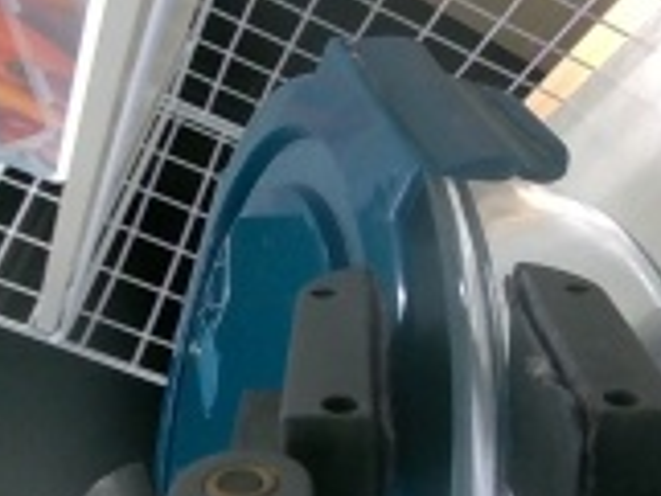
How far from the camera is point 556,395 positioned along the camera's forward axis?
75 millimetres

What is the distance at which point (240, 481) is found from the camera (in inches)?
2.68

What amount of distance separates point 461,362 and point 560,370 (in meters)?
0.010

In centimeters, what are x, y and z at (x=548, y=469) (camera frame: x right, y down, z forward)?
(1.9, 2.0, 7.7)

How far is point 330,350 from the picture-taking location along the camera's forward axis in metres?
0.082

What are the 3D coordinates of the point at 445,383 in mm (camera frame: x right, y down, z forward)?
(11, 13, 86)

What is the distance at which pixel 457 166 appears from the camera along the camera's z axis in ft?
0.319

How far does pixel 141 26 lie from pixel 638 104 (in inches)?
7.96

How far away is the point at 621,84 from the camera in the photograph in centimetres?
36.5

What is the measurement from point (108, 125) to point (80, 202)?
0.050 meters

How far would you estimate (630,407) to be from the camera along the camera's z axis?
7.0cm

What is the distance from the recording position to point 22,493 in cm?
127.2

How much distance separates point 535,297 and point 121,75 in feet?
0.607

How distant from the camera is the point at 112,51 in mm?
242

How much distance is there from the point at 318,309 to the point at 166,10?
0.157 m

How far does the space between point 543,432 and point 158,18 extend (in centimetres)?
18.0

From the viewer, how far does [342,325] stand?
0.283 ft

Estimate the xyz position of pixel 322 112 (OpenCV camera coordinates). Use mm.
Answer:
(-1, -21, 143)
